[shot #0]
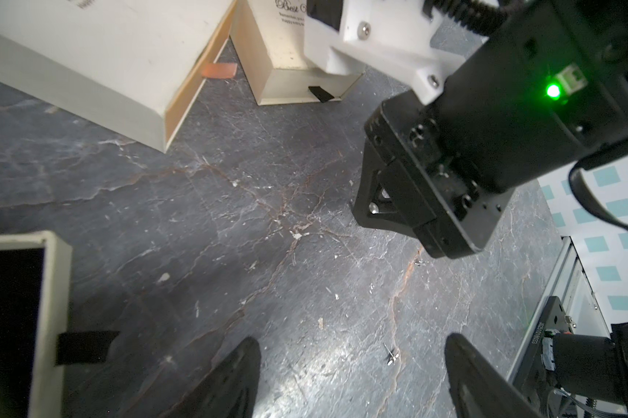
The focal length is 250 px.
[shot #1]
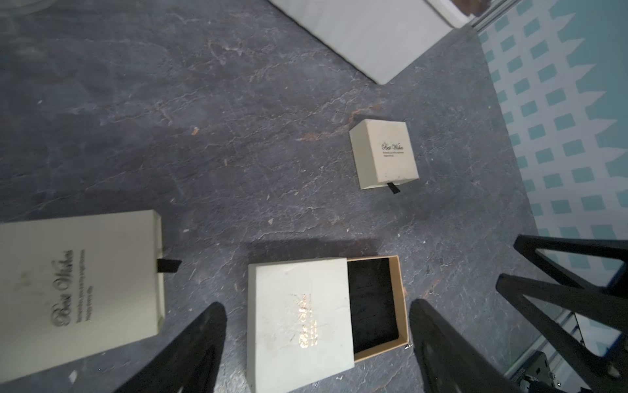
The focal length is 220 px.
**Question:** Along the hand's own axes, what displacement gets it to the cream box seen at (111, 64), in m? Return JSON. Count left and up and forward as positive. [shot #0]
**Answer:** {"left_m": 0.094, "up_m": 0.093, "forward_m": 0.047}

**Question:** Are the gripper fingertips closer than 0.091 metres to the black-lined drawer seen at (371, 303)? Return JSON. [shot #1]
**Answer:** {"answer": false}

